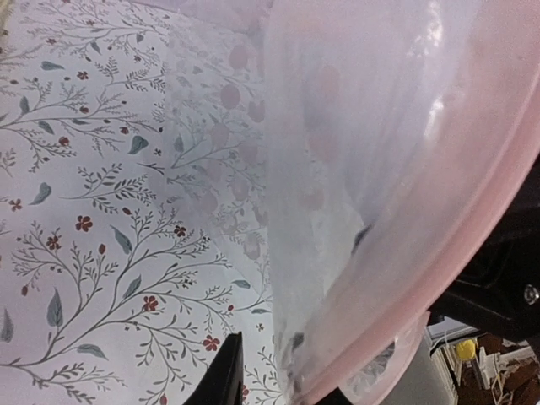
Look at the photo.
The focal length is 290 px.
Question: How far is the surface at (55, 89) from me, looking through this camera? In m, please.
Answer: 0.256 metres

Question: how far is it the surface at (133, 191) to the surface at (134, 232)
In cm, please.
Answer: 4.6 centimetres

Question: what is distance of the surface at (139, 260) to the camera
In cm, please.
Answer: 25.2 centimetres

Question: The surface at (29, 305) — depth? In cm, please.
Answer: 16.1 centimetres

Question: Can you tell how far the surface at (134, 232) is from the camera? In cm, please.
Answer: 26.2 centimetres

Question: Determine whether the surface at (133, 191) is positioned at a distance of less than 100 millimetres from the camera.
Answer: no

